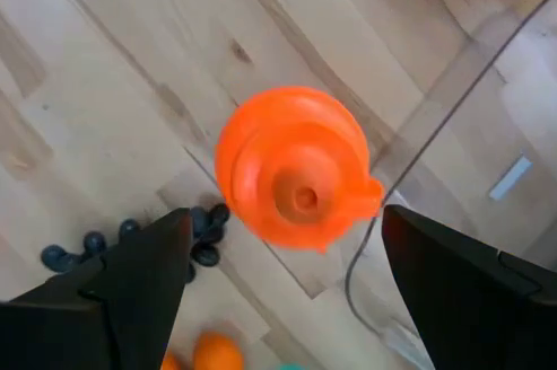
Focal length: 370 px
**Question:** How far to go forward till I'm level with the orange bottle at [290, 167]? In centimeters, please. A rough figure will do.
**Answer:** 1 centimeter.

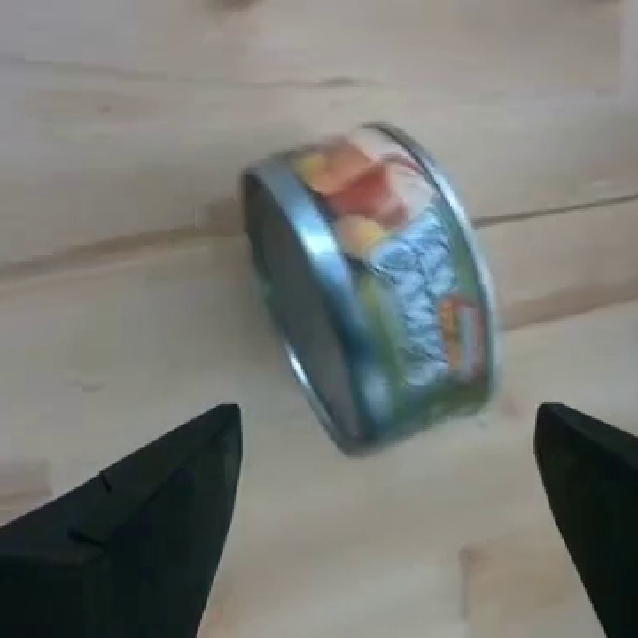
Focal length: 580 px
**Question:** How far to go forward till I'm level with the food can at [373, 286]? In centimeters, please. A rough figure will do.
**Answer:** 2 centimeters.

